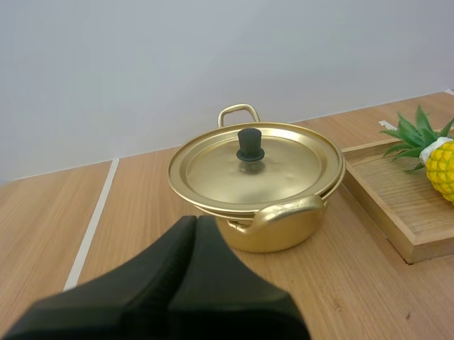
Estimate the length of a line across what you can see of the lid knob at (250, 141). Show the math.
True span ≈ 3.2 cm
Edge pixels: (250, 128), (250, 161)
Span in the image = 161 - 128 = 33 px
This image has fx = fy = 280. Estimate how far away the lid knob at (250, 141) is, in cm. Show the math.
Depth = focal length · true span / span in the image = 280 · 3.2 / 33 = 27.2 cm
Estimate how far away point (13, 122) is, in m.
0.419
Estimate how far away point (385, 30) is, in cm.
42.8
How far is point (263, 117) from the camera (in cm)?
47.9
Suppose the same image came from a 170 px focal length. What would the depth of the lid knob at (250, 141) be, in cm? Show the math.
Depth = focal length · true span / span in the image = 170 · 3.2 / 33 = 16.5 cm
